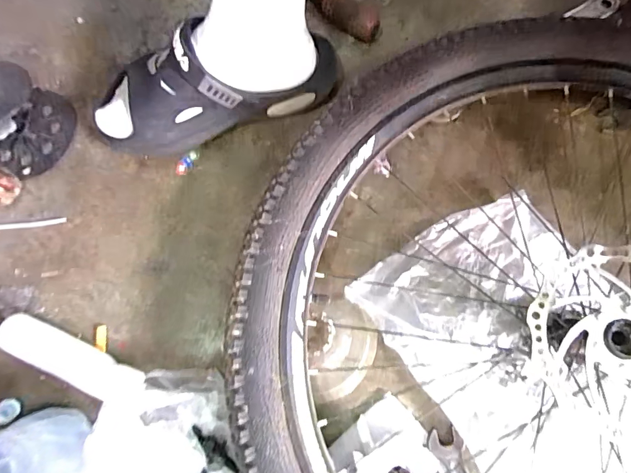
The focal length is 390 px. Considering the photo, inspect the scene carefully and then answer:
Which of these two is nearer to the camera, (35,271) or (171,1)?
(35,271)

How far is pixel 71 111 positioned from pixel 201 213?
0.215 meters

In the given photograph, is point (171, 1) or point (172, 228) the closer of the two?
point (172, 228)

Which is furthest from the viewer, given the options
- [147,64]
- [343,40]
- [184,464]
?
[343,40]

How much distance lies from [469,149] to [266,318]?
0.299 meters

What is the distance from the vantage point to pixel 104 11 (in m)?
0.530

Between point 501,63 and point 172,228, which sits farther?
point 172,228

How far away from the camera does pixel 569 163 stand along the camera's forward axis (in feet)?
1.427

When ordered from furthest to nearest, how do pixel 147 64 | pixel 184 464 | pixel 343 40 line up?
pixel 343 40 > pixel 147 64 > pixel 184 464

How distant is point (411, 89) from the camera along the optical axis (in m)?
0.398

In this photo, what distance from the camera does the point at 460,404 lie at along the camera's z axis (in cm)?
38.0

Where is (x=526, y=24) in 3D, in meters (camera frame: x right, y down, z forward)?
(0.219, -0.221, 0.398)

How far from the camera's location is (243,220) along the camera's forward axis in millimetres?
454

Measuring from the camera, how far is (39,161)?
481mm

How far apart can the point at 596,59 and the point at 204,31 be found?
0.403 m

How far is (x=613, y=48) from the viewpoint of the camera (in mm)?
394

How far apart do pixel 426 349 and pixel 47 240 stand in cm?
43.1

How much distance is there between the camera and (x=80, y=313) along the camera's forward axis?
1.423 ft

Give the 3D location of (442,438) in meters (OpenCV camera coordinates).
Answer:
(0.126, 0.199, 0.382)

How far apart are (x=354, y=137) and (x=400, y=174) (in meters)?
0.089

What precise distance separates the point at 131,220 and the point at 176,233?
0.055 m

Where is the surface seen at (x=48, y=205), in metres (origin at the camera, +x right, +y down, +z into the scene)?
(-0.308, -0.036, 0.470)

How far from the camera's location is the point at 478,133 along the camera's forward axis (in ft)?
1.481
